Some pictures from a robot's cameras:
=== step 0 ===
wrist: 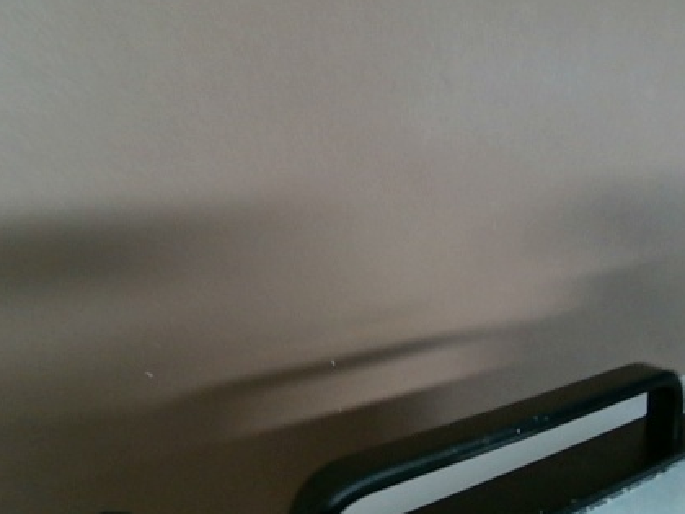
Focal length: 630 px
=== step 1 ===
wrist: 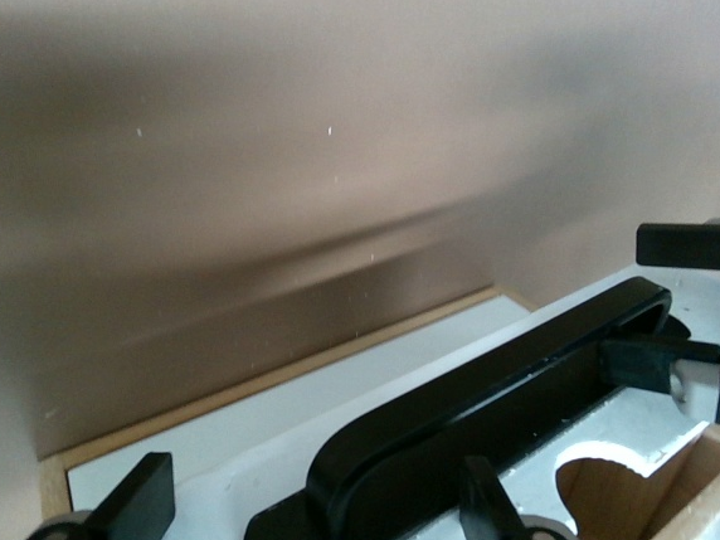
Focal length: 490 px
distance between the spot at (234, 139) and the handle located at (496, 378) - 15 cm.
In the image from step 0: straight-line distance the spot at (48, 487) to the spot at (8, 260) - 9 cm.
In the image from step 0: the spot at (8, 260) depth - 24 cm.
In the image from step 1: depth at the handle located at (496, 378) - 16 cm.
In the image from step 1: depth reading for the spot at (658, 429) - 19 cm.
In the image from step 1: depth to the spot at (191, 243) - 23 cm.
